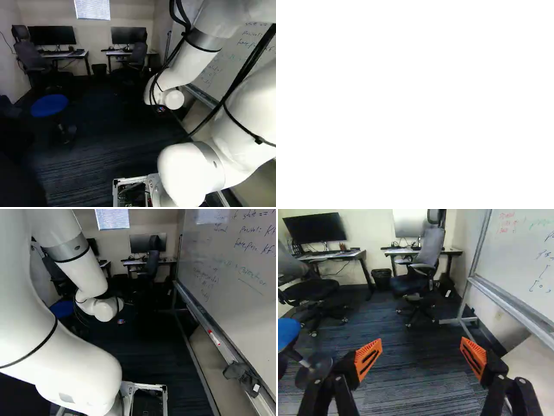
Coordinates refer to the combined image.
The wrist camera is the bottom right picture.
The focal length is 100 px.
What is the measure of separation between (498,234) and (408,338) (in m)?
1.205

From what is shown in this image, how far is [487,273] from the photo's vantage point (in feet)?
2.635

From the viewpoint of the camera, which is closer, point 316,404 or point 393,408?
point 316,404

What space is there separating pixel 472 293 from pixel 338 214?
88.39 inches

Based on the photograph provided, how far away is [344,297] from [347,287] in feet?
1.510

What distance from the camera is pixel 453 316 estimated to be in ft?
5.179

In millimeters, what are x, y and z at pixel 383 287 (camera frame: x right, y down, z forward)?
(-774, -608, 2175)

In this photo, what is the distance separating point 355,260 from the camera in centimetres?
204.2

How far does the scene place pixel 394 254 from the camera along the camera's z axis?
157.4cm

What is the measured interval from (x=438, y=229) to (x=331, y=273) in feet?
7.678

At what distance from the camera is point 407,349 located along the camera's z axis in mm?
1135

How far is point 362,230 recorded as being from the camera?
5.600 ft

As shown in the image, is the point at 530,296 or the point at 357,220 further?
the point at 357,220

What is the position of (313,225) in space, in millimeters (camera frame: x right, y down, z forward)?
(-1570, -1359, 1428)

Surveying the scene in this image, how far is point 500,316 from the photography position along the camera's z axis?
1.047 meters

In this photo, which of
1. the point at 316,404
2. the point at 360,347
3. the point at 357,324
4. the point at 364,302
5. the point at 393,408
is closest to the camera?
the point at 316,404

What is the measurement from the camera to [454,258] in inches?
79.20
